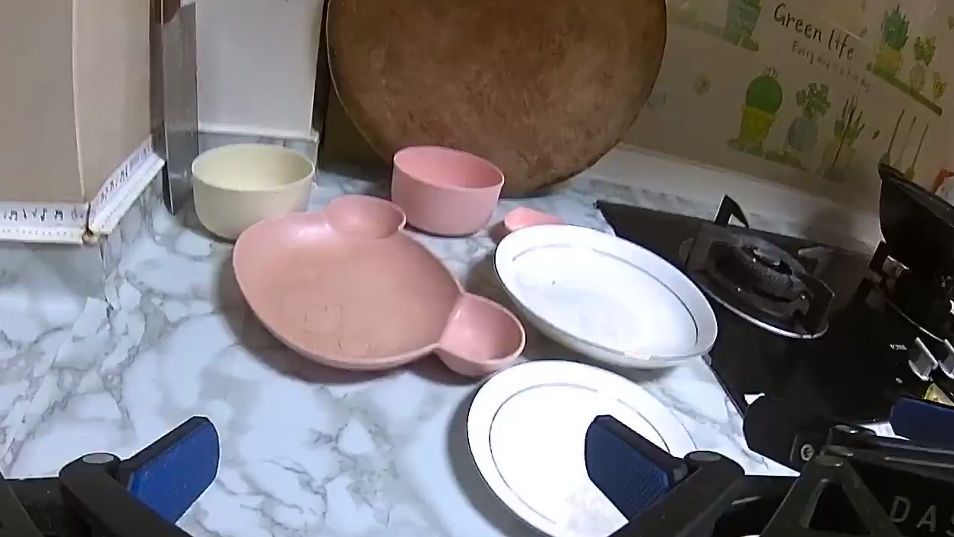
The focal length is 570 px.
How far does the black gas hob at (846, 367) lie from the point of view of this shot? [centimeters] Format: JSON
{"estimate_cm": 46.4}
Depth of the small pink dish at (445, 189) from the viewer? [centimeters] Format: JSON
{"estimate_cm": 52.9}
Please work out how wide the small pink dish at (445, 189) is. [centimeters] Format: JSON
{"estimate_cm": 10.7}
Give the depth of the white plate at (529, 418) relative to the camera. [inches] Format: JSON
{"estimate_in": 13.9}
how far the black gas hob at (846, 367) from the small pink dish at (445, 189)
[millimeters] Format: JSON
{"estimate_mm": 473}
